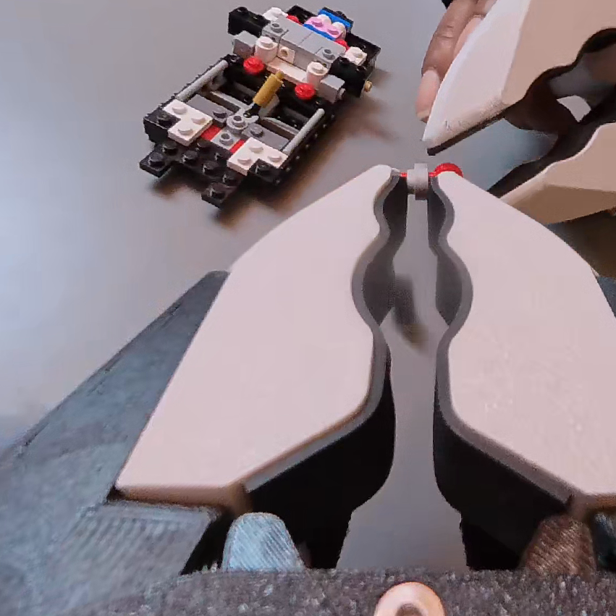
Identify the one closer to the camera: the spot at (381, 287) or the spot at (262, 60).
The spot at (381, 287).
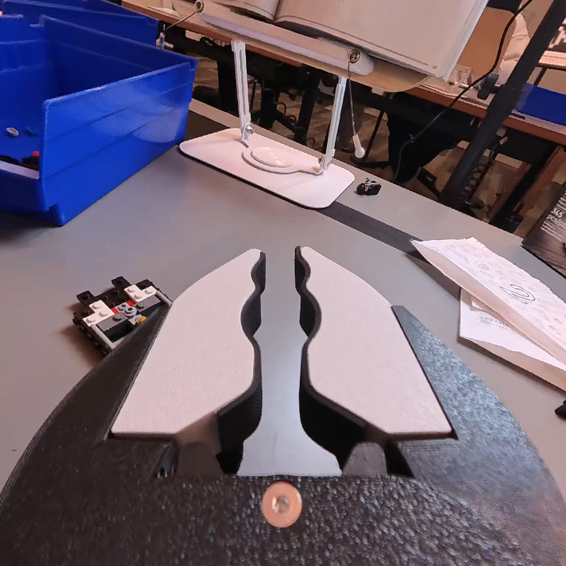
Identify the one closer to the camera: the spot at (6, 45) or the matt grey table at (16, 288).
The matt grey table at (16, 288).
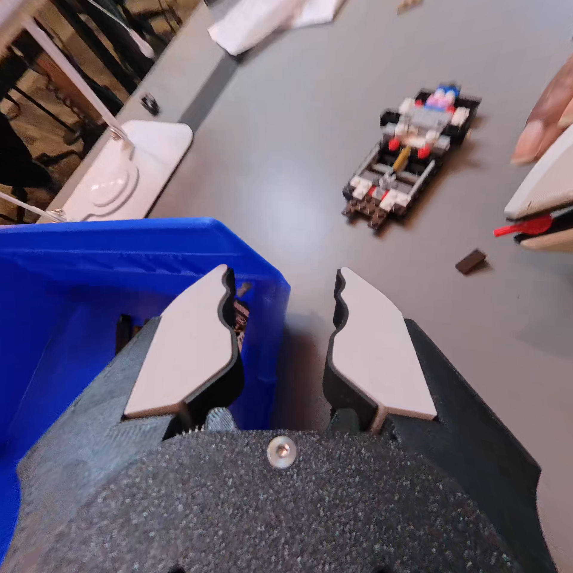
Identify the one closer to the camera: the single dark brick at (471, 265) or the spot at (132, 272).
The single dark brick at (471, 265).
